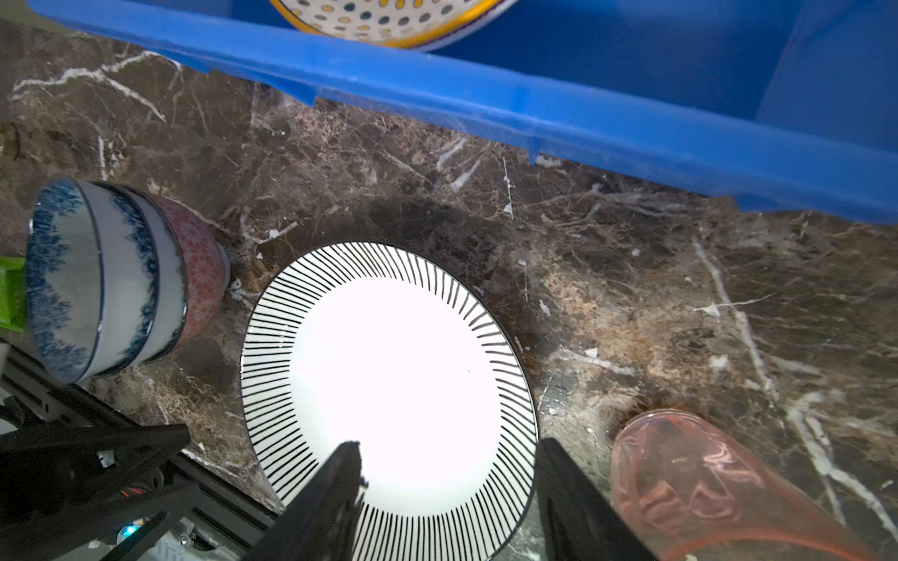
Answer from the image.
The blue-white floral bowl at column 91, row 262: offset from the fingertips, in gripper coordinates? 183 mm to the left; 22 mm up; 88 mm forward
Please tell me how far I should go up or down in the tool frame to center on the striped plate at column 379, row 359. 60 mm down
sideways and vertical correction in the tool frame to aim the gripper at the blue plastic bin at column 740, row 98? 138 mm to the right; 92 mm up
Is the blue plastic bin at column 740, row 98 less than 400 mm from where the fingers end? yes
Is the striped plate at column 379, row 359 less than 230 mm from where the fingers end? yes
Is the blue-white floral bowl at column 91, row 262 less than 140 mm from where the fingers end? no
